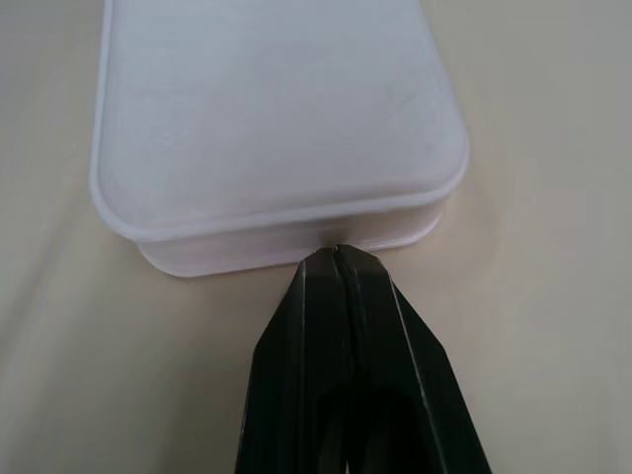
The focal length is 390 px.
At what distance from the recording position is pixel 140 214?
87 mm

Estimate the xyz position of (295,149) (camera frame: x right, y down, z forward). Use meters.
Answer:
(-0.004, -0.021, 0.093)

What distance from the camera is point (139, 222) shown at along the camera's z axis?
87 mm

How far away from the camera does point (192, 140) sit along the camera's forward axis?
95 millimetres

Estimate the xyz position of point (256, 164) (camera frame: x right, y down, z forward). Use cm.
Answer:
(-1.3, -1.7, 9.2)

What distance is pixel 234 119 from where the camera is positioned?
97 millimetres

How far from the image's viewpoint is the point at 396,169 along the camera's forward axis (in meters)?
0.090

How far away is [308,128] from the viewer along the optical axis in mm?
96

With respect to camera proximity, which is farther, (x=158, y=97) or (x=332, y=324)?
(x=158, y=97)

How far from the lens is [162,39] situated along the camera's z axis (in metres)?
0.108

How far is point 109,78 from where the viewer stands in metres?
0.104

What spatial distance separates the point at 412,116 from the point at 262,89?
0.128ft

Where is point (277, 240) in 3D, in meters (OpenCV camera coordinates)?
(-0.008, 0.001, 0.093)

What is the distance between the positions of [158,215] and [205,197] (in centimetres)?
1.1

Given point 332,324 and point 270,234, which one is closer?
point 332,324

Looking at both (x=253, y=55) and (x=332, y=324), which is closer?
(x=332, y=324)

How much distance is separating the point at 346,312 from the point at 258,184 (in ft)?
0.127

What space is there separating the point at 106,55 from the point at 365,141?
0.254 ft

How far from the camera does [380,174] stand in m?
0.089

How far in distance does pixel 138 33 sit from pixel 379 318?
10.3 cm
